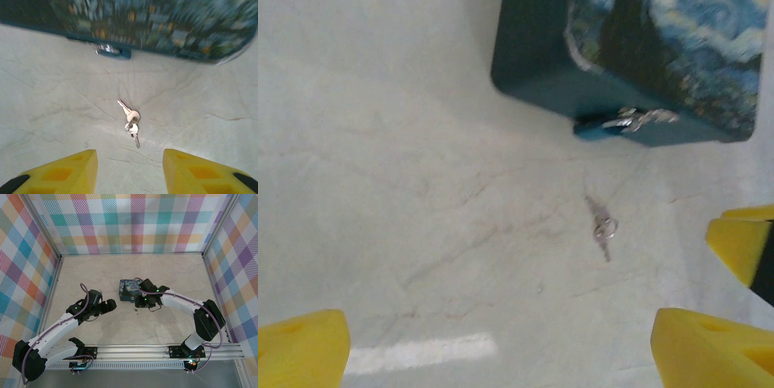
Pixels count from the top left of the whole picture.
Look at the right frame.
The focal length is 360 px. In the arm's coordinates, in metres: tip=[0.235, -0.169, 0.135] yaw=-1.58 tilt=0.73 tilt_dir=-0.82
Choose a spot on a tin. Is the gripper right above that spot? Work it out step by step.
Tin: pixel (630, 53)
Spot straight below the gripper: (378, 263)
Offset right in the picture ≈ 0.103 m
Offset up in the picture ≈ 0.106 m
Picture right, in the arm's axes = (cos(yaw), sin(yaw)) = (cos(-1.58), sin(-1.58)) = (-0.009, -1.000)
Picture up, in the arm's axes = (-sin(yaw), cos(yaw)) = (1.000, -0.009)
Move = offset right × picture right + offset up × picture up = 0.103 × (-0.009, -1.000) + 0.106 × (1.000, -0.009) = (0.105, -0.104) m
Target = tip + move = (0.235, -0.169) + (0.105, -0.104) = (0.340, -0.273) m
Distance to move = √(0.105² + (-0.104)²) = 0.148 m
Lined up (within 0.02 m)? 0.148 ≥ 0.02, so no
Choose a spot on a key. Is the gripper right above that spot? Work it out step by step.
Key: pixel (603, 228)
Spot straight below the gripper: (378, 263)
Offset right in the picture ≈ 0.169 m
Offset up in the picture ≈ 0.011 m
Picture right, in the arm's axes = (cos(yaw), sin(yaw)) = (cos(-1.58), sin(-1.58)) = (-0.009, -1.000)
Picture up, in the arm's axes = (-sin(yaw), cos(yaw)) = (1.000, -0.009)
Move = offset right × picture right + offset up × picture up = 0.169 × (-0.009, -1.000) + 0.011 × (1.000, -0.009) = (0.009, -0.169) m
Target = tip + move = (0.235, -0.169) + (0.009, -0.169) = (0.244, -0.338) m
Distance to move = √(0.009² + (-0.169)²) = 0.169 m
Lined up (within 0.02 m)? 0.169 ≥ 0.02, so no
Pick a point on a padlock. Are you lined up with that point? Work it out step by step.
Padlock: pixel (630, 120)
Spot straight below the gripper: (378, 263)
Offset right in the picture ≈ 0.141 m
Offset up in the picture ≈ 0.082 m
Picture right, in the arm's axes = (cos(yaw), sin(yaw)) = (cos(-1.58), sin(-1.58)) = (-0.009, -1.000)
Picture up, in the arm's axes = (-sin(yaw), cos(yaw)) = (1.000, -0.009)
Move = offset right × picture right + offset up × picture up = 0.141 × (-0.009, -1.000) + 0.082 × (1.000, -0.009) = (0.081, -0.142) m
Target = tip + move = (0.235, -0.169) + (0.081, -0.142) = (0.316, -0.311) m
Distance to move = √(0.081² + (-0.142)²) = 0.163 m
Lined up (within 0.02 m)? 0.163 ≥ 0.02, so no
